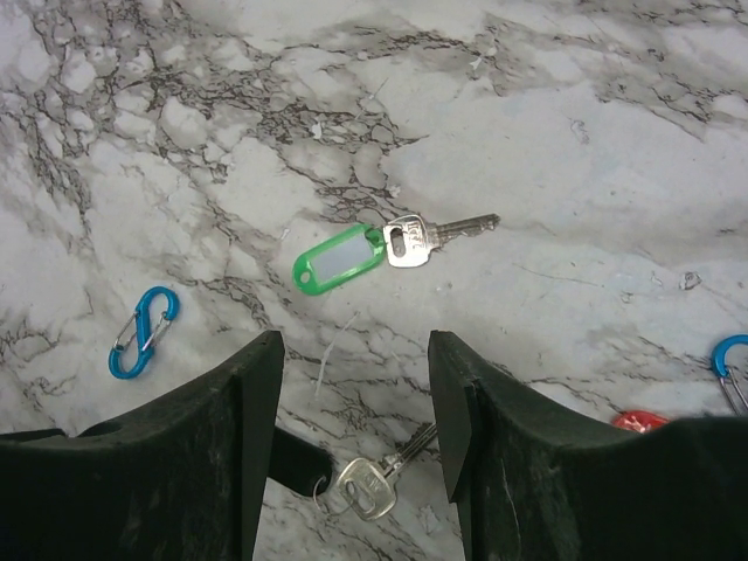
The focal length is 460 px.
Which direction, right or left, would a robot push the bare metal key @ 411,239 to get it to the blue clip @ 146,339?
left
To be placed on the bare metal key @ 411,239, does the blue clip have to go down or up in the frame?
up
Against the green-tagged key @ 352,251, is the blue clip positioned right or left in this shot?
left
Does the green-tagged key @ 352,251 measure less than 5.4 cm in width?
yes
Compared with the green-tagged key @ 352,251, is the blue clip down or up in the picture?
down
